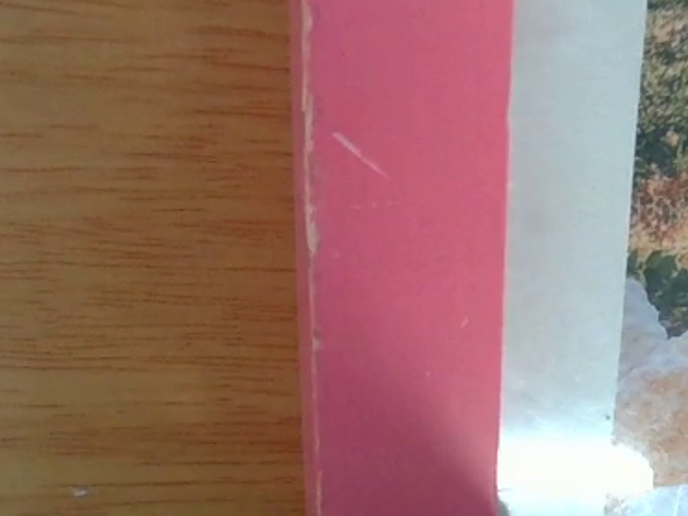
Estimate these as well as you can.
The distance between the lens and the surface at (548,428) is 4 inches.
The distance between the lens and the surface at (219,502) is 4 inches.
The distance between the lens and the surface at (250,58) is 3 inches.
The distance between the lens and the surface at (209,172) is 3 inches.
